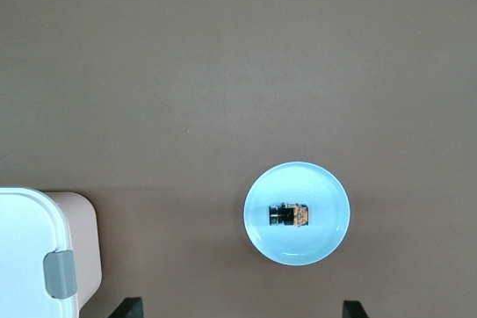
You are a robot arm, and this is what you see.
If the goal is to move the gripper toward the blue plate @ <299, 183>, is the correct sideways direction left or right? Right
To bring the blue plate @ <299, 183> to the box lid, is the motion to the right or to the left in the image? Left
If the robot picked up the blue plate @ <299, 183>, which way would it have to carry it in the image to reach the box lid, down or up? Down
